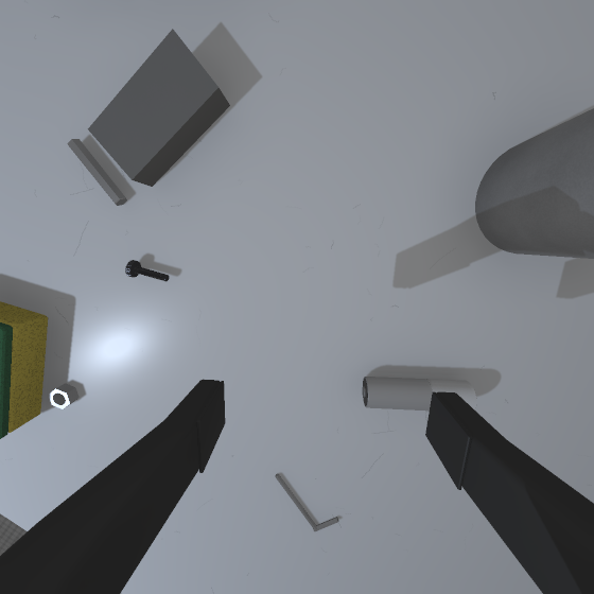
Question: State the gripper-frame displacement from the fingertips to the hex key at (302, 509). (Unit: centimeters)
Answer: left 1.0 cm, then down 15.4 cm, then forward 8.0 cm

Question: In this image, how far are the gripper's fingertips from the nut at (60, 398)? (Unit: centimeters)
Answer: about 23.3 cm

Question: how about the driver bit at (97, 171), up or down from the gripper axis in the gripper cam?
Answer: up

Question: Is the driver bit at (97, 171) leftward or rightward of the gripper?
Answer: left

Question: How far laterally do the gripper fingers have to travel to be aligned with the block at (159, 112)? (Unit: centimeters)
Answer: left 9.2 cm

Question: Work out how much the end effector should move sideways and vertically to point at the bolt at (137, 268). (Unit: centimeters)
Answer: left 12.6 cm, then up 4.8 cm

Question: Does reaching the battery at (412, 392) mean moving the hand left or right?
Answer: right

Question: What lateral offset separates the surface at (3, 266) from the gripper's fingertips? (Unit: centimeters)
Answer: left 23.6 cm

